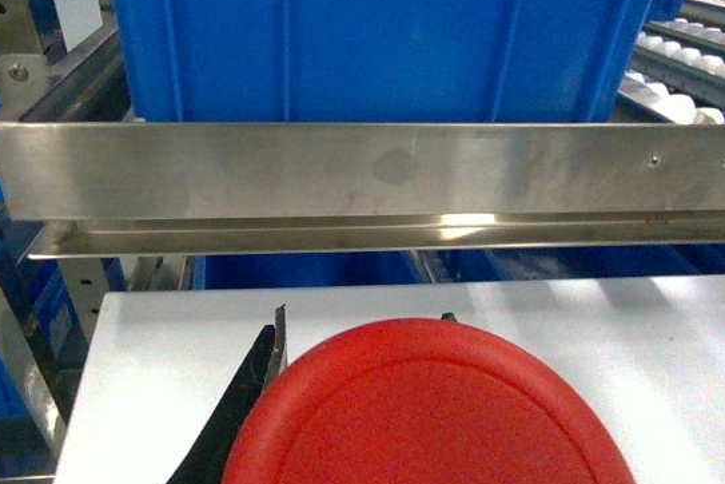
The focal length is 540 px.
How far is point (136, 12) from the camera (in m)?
0.300
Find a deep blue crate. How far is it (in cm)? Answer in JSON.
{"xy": [267, 7], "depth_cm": 30.2}
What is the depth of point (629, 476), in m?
0.061
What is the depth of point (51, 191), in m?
0.344
